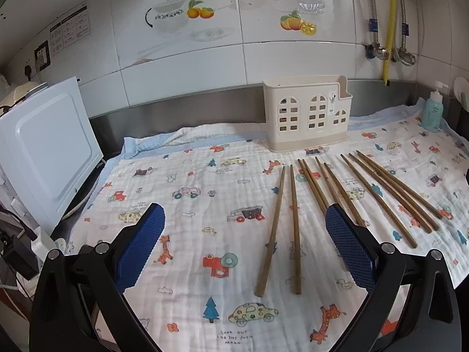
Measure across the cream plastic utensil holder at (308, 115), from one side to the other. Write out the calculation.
True size ≈ 15.2 cm
Edges: (306, 76), (312, 146)
Size in the image = √((312 - 306)² + (146 - 76)²) = 70 px
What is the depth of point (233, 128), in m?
0.499
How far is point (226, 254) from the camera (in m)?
0.229
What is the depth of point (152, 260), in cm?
21.9
